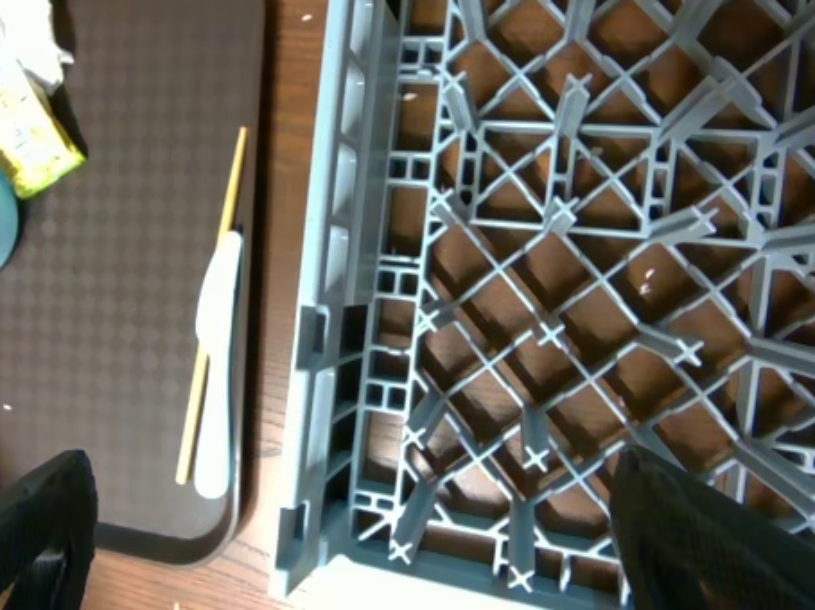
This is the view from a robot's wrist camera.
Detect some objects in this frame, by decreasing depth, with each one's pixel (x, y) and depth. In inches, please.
1. wooden chopstick: [187, 449]; 15.3 in
2. white plastic spoon: [214, 314]; 14.7 in

